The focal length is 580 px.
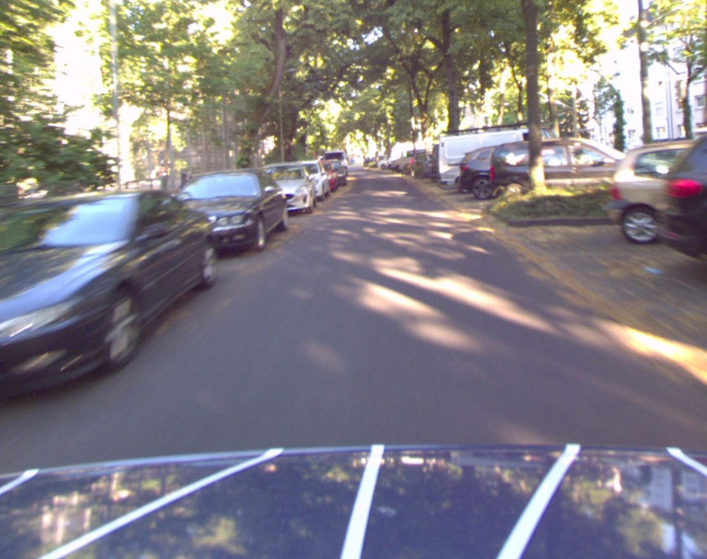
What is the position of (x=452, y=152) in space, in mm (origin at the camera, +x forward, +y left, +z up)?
(20005, -3530, 4497)

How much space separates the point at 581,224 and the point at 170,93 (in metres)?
10.8

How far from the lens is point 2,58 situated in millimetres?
7895

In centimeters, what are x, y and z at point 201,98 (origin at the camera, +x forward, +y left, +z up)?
(1650, 449, 532)

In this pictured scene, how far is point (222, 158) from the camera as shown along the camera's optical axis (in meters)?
32.8

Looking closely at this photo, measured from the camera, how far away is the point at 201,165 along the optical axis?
94.6 ft

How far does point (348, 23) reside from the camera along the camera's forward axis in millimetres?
21658

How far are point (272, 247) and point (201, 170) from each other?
1942 centimetres

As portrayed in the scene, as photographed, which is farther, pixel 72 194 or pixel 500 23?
pixel 500 23

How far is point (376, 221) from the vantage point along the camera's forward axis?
14097 mm

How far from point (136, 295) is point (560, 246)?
6.83 meters

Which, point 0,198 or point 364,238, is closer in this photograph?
point 364,238

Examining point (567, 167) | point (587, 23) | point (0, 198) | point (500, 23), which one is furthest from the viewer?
point (587, 23)

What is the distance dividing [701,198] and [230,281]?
5.91m

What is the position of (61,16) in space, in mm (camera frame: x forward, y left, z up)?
(9905, 5280, 4709)

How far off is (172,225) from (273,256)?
362 cm

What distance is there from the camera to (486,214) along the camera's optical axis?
13.3 m

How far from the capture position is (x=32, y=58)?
9106 mm

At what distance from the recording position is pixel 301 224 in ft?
47.5

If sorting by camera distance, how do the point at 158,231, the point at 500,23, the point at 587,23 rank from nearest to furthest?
the point at 158,231, the point at 500,23, the point at 587,23

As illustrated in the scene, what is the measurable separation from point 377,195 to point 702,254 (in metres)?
17.6

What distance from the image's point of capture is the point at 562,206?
1109cm
